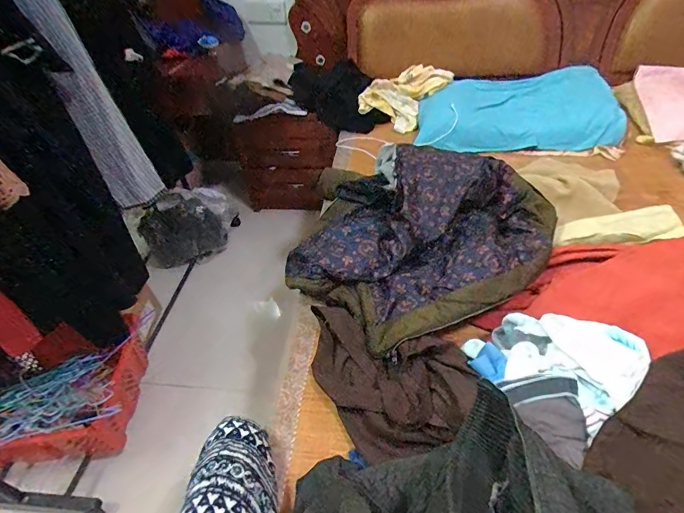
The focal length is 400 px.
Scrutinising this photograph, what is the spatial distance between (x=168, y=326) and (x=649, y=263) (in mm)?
1727

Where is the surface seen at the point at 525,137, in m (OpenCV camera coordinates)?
(0.593, -0.383, 1.294)

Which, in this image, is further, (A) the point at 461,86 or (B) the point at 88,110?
(A) the point at 461,86

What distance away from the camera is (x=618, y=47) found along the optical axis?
1.454m

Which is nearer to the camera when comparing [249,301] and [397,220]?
[397,220]

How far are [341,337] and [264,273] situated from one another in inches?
48.20

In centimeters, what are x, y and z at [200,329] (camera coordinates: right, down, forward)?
(-66.2, 34.3, 187.3)

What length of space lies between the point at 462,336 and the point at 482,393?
29.5 cm

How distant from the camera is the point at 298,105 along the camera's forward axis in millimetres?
1529

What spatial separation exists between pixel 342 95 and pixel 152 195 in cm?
93.1

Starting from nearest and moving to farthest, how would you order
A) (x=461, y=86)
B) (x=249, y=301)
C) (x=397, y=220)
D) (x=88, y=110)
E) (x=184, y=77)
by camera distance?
(x=397, y=220) < (x=88, y=110) < (x=461, y=86) < (x=184, y=77) < (x=249, y=301)

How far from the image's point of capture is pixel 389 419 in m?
0.653

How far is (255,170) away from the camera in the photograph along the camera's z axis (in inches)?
69.26

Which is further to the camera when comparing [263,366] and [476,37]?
[476,37]

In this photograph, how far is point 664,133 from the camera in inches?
49.70

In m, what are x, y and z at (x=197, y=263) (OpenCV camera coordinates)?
(-0.603, 0.028, 1.671)

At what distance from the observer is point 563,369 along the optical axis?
634mm

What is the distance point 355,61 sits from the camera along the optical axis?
163.1 centimetres

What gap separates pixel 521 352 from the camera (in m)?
0.677

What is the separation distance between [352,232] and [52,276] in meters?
0.798

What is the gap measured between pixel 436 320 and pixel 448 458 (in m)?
0.277

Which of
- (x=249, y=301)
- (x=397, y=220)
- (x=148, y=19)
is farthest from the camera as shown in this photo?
(x=249, y=301)

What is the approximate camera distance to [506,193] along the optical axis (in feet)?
2.951
